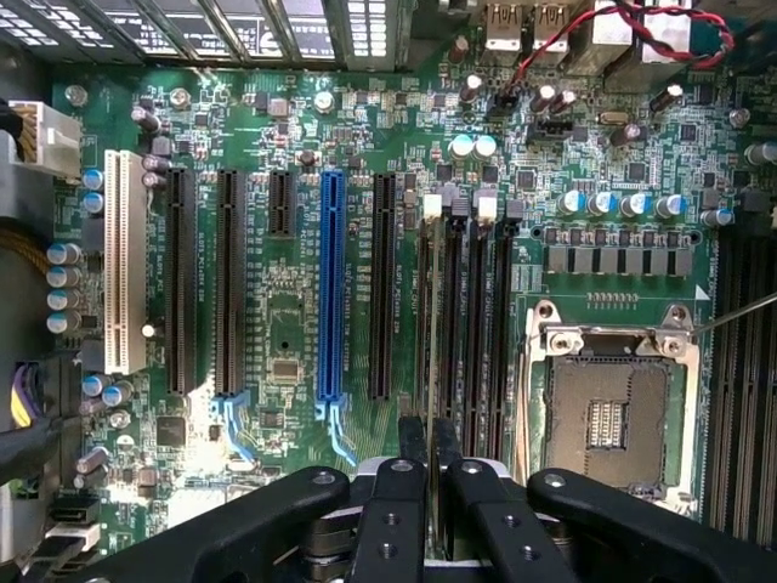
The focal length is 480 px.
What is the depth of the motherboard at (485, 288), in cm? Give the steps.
Physical span ≈ 26.7 cm
Edge pixels: (66, 310), (714, 277)
Span in pixels = √((714 - 66)² + (310 - 277)²) = 649 px
Depth = focal length × physical span / span in pixels = 480 × 26.7 / 649 = 19.7 cm
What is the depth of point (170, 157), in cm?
19.1
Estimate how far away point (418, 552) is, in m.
0.076
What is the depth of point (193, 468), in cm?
19.9
